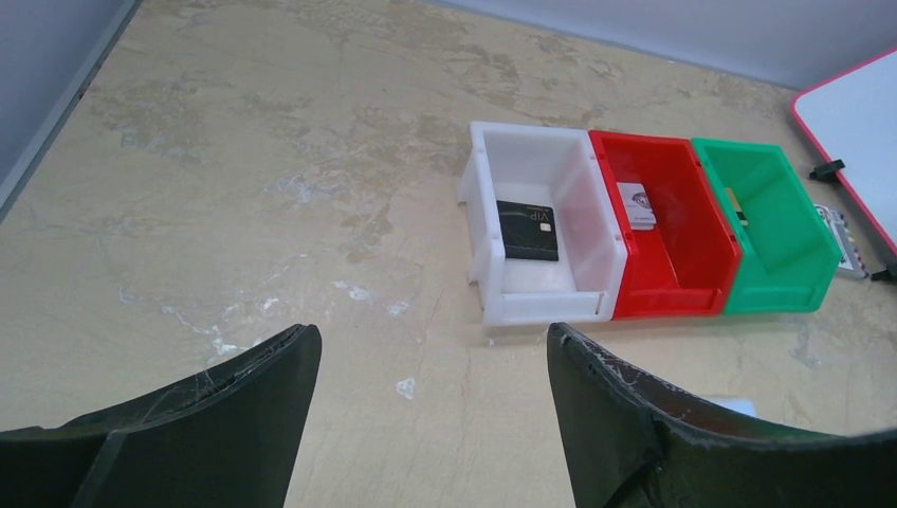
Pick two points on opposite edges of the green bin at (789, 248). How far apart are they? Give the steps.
Physical span ≈ 18.3 cm
Opposite edges: (756, 144), (787, 312)
Span in the image = √((787 − 756)² + (312 − 144)²) = 171 px
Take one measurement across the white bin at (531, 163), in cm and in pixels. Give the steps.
Physical span ≈ 18.5 cm
Opposite edges: (538, 127), (546, 323)
Span in the image = √((546 − 538)² + (323 − 127)²) = 196 px
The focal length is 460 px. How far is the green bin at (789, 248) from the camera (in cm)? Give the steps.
Distance = focal length × physical span ÷ span in the image = 460 × 18.3 ÷ 171 = 49.2 cm
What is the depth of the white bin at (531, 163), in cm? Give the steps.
Distance = focal length × physical span ÷ span in the image = 460 × 18.5 ÷ 196 = 43.4 cm
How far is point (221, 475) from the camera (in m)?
0.09
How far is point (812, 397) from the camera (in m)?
0.45
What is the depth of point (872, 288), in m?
0.54
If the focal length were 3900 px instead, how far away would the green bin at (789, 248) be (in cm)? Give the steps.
Distance = focal length × physical span ÷ span in the image = 3900 × 18.3 ÷ 171 = 417.4 cm
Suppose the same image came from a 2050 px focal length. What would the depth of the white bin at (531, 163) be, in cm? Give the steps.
Distance = focal length × physical span ÷ span in the image = 2050 × 18.5 ÷ 196 = 193.5 cm
